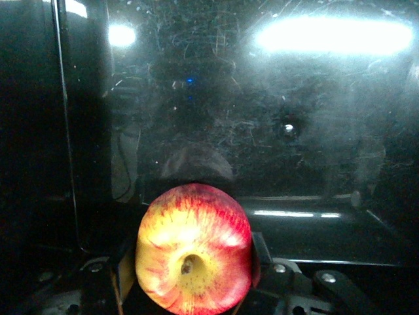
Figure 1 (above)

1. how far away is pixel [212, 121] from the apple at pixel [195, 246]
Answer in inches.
About 3.2 in.
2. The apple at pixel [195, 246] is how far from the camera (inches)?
Approximately 4.9 in.
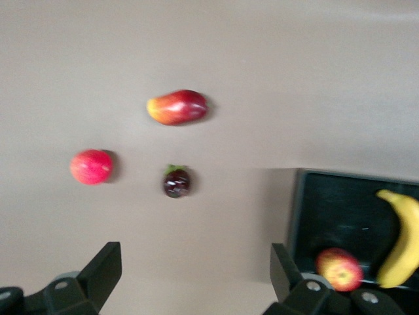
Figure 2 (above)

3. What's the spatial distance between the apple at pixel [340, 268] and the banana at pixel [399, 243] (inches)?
roughly 5.2 in
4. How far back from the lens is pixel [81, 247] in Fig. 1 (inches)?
I'd say 7.7 in.
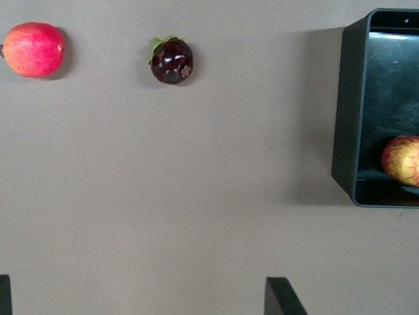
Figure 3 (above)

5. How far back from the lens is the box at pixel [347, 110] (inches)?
It's about 23.3 in away.
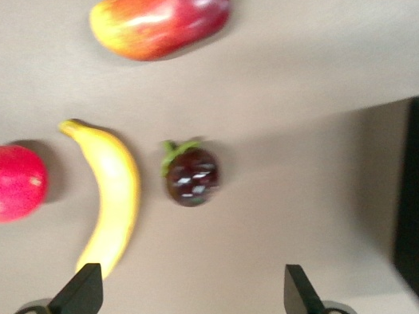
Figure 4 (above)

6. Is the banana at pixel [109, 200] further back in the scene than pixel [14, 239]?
No.
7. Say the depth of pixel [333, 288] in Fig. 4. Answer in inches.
Close to 15.7 in.
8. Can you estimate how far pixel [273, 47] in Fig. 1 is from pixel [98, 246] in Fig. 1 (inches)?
Best guess: 7.5 in.
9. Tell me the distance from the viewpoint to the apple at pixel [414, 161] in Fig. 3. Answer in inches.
The camera is 23.3 in from the apple at pixel [414, 161] in Fig. 3.
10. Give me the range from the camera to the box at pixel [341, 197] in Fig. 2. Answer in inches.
Depth: 19.9 in.
